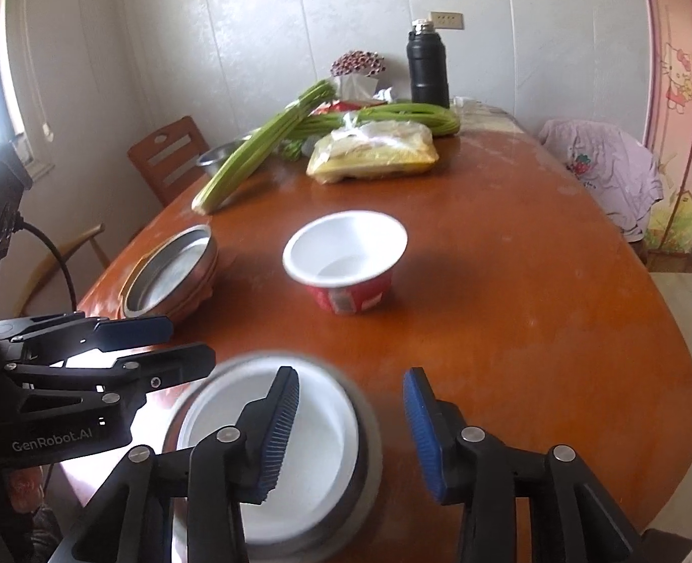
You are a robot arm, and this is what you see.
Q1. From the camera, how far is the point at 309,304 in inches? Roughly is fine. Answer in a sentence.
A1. The point at 309,304 sits 12 inches from the camera.

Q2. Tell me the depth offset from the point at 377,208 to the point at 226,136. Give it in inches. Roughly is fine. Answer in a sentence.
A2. With the point at 377,208 set to zero depth, the point at 226,136 sits at 33 inches.

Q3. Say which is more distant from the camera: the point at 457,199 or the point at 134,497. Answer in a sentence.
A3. Comparing the point at 457,199 with the point at 134,497, the object at greater depth is the point at 457,199.

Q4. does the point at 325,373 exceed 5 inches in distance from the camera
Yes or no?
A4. Yes.

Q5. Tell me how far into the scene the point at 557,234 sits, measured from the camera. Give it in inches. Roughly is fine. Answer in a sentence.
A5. The point at 557,234 lies at roughly 13 inches from the camera.

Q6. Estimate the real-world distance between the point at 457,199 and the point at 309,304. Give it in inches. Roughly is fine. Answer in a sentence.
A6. The straight-line distance between the point at 457,199 and the point at 309,304 is 10 inches.

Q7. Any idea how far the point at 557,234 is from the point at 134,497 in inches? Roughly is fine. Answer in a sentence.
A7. As the crow flies, the point at 557,234 to the point at 134,497 is 17 inches.

